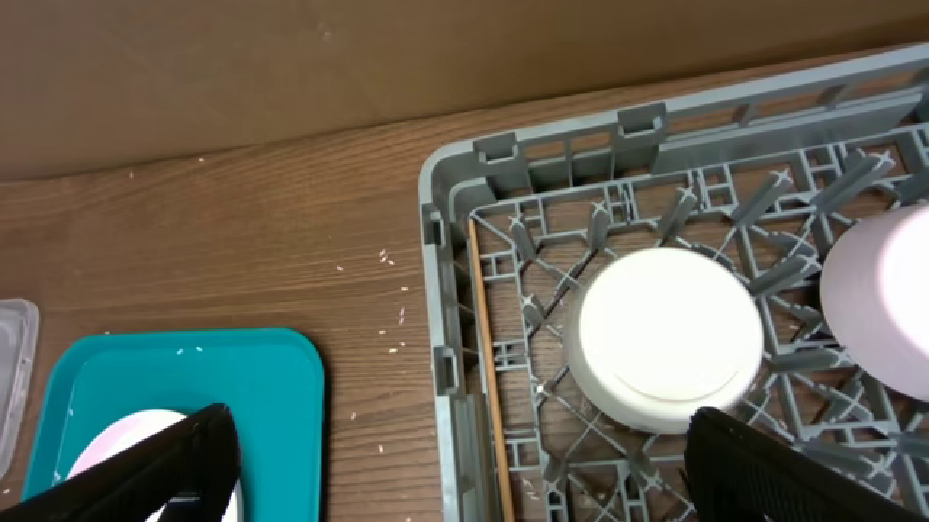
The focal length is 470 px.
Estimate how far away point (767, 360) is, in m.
0.317
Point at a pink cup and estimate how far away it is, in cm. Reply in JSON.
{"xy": [884, 297], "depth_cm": 24.6}
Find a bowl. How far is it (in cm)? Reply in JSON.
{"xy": [669, 337], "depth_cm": 26.3}
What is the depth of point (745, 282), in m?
0.336
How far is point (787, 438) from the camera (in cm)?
30.2
